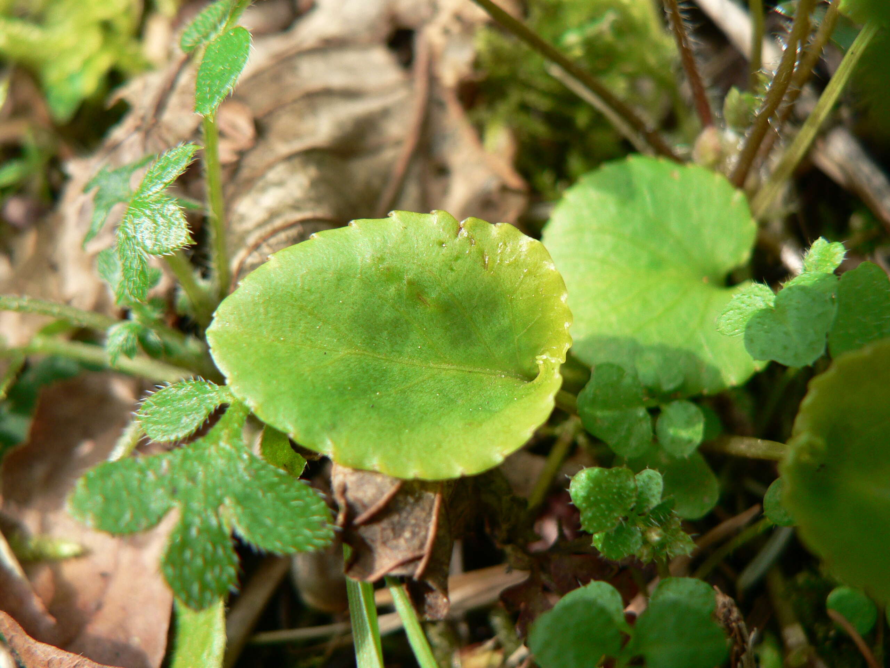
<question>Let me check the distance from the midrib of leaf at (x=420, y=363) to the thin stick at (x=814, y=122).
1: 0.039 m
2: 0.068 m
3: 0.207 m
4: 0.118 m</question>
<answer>1: 0.039 m</answer>
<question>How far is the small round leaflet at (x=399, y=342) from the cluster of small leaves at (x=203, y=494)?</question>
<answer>0.017 m.</answer>
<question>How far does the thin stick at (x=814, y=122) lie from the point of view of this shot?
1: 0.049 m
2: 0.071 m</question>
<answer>2: 0.071 m</answer>
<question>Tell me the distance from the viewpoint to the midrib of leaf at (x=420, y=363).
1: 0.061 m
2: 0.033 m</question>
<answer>1: 0.061 m</answer>
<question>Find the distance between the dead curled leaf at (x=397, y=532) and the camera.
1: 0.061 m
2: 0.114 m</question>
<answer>1: 0.061 m</answer>
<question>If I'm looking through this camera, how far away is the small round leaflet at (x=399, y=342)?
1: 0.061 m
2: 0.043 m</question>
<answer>1: 0.061 m</answer>
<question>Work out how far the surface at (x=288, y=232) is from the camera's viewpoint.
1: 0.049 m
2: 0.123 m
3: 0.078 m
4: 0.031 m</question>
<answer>3: 0.078 m</answer>
